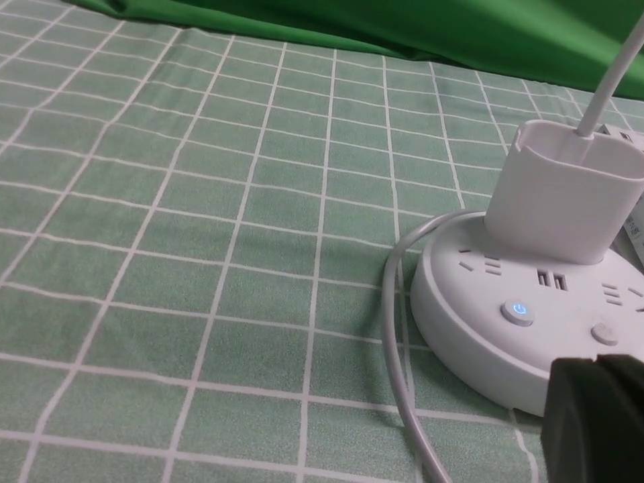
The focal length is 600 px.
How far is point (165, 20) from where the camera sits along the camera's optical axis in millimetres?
597

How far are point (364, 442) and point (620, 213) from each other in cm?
17.4

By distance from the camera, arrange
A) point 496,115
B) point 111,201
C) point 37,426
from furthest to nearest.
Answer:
point 496,115 → point 111,201 → point 37,426

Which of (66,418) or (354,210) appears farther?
(354,210)

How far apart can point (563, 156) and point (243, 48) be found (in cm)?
35.6

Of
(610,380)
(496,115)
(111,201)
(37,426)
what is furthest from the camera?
(496,115)

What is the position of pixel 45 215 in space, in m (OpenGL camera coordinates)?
(-0.154, 0.014, -0.353)

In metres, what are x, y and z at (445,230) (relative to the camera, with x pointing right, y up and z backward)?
(0.070, 0.006, -0.341)

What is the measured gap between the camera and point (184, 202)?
37.7 centimetres

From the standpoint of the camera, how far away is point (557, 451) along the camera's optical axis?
104 millimetres

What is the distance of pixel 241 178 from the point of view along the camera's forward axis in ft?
1.33

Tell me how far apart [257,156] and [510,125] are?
230 millimetres

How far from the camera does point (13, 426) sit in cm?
24.9

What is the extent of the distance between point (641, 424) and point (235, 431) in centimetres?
19.5

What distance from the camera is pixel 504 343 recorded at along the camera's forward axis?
0.901 ft

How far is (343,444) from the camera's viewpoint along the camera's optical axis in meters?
0.26

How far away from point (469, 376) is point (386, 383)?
0.04 m

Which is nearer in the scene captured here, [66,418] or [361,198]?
[66,418]

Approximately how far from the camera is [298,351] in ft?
0.97

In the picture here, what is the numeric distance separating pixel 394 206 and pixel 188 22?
32.5 cm

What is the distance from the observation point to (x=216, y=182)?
398mm

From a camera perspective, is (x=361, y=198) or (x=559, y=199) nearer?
(x=559, y=199)

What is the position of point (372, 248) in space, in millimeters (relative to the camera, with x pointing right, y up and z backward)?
(30, -4, -362)
